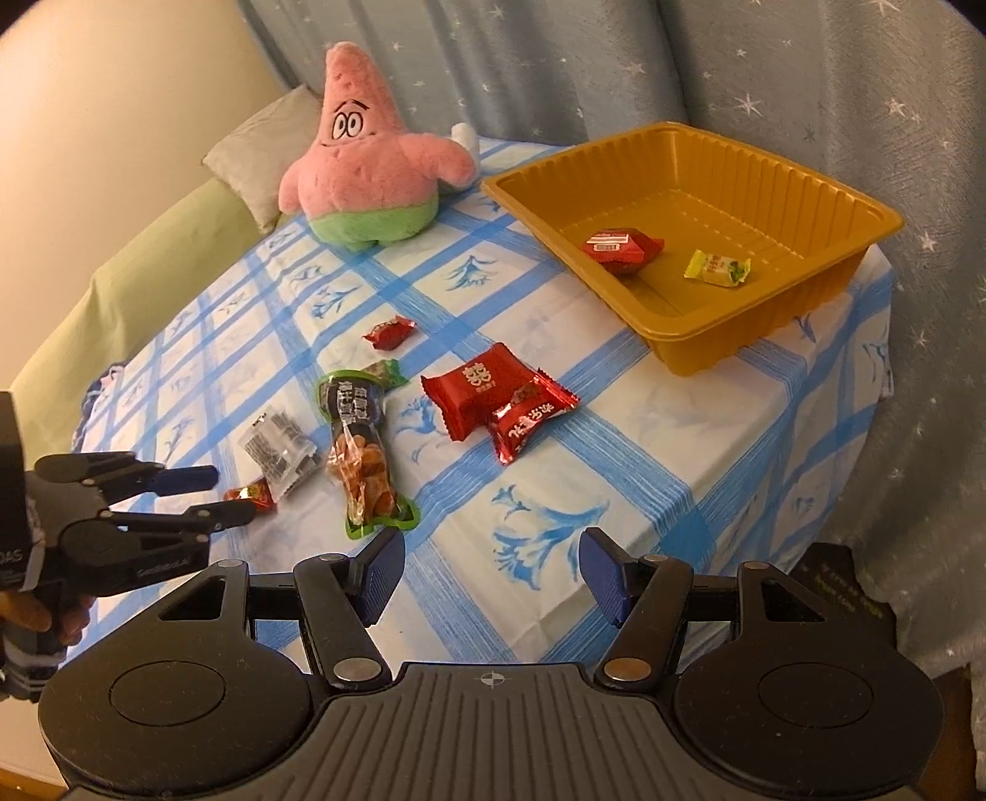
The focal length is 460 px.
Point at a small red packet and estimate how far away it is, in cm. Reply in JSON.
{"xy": [542, 398], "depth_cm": 25.4}
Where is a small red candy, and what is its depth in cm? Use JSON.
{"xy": [621, 251], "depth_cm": 28.5}
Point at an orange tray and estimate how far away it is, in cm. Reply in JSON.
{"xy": [696, 190], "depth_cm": 36.1}
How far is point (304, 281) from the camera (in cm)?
51.4
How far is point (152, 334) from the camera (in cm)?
123.1
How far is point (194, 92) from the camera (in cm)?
102.1
